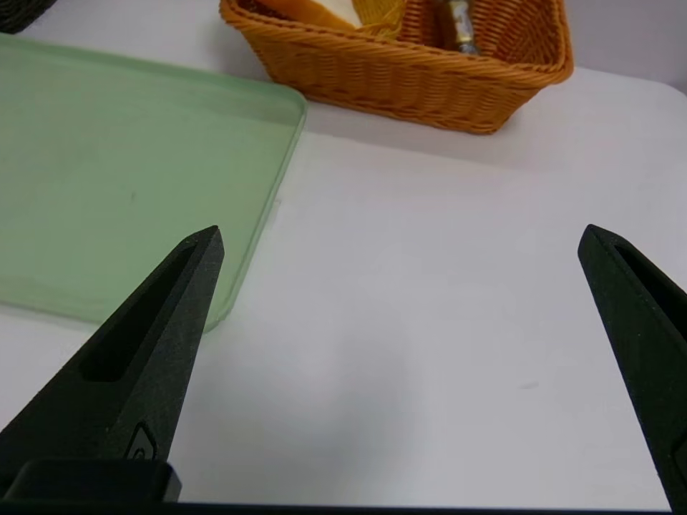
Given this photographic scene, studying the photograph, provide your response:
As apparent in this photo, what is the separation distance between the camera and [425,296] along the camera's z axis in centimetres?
32.8

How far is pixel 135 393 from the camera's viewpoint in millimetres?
72

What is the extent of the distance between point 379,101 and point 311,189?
11.9cm

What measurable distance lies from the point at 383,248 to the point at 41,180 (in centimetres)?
26.8

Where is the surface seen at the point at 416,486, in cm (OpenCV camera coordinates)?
(4.1, 12.7, 25.4)

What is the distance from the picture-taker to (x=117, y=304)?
1.004 feet

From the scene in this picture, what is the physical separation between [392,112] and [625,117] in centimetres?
25.6

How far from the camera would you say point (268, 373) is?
0.940 feet

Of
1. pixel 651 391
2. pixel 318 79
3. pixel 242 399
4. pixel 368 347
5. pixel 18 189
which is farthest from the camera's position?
pixel 318 79

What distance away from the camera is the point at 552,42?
0.403 meters

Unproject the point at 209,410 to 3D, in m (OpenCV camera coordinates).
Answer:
(-0.078, 0.089, 0.271)

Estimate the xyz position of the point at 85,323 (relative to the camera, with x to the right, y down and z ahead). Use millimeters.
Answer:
(-163, 42, 297)

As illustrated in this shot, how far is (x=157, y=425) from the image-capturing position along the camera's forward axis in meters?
0.081

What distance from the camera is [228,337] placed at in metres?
0.299

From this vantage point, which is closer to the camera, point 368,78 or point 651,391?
point 651,391

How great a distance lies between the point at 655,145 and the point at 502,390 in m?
0.336

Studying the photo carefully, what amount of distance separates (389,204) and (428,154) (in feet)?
0.251

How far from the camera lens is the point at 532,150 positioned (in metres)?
0.435

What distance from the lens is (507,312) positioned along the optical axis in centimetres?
32.5

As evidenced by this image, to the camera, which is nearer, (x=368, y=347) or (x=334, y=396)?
(x=334, y=396)

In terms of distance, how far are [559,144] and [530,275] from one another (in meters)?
0.173

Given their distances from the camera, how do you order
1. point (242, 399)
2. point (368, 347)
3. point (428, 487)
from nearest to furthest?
1. point (428, 487)
2. point (242, 399)
3. point (368, 347)
